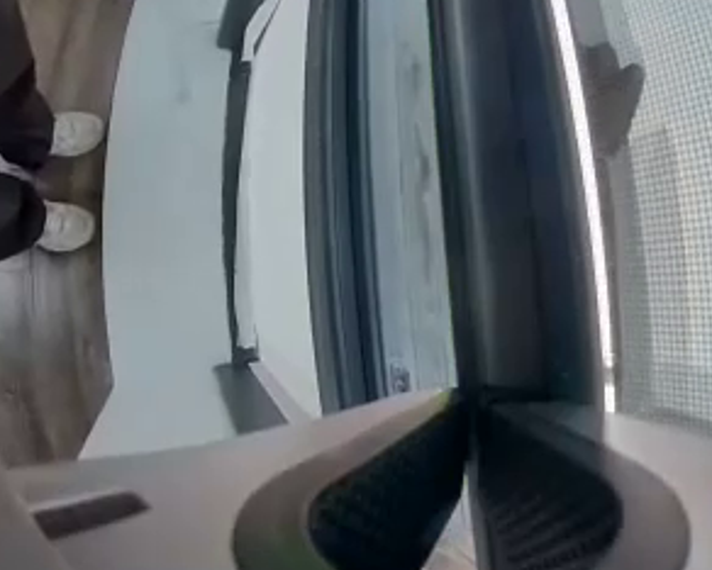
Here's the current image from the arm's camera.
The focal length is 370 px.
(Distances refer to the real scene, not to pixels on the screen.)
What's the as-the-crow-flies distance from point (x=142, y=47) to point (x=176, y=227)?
Around 50.1 centimetres.
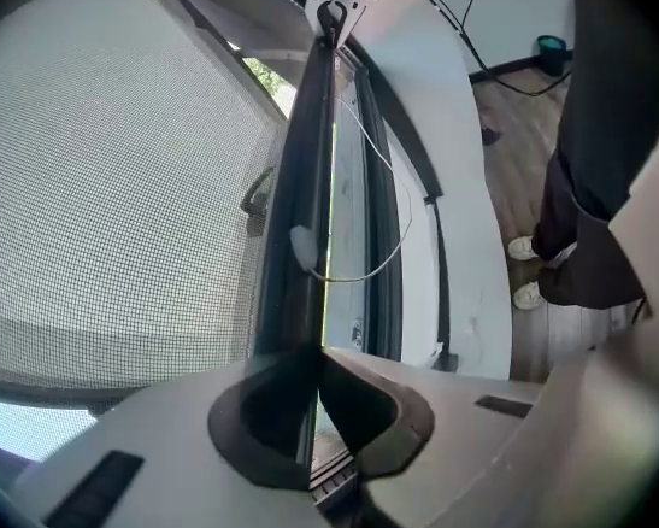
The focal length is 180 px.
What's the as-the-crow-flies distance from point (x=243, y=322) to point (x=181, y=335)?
Around 14.0 centimetres.
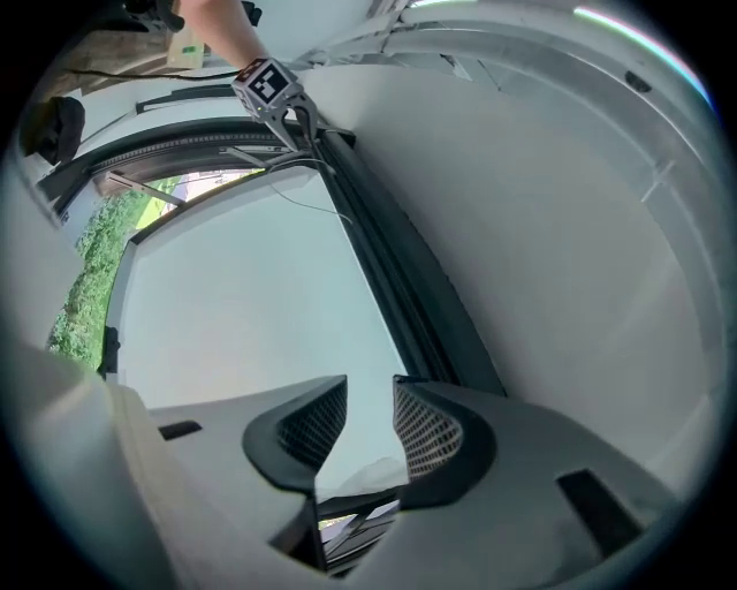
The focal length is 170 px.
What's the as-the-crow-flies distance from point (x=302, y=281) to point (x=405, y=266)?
Around 21.1 centimetres.
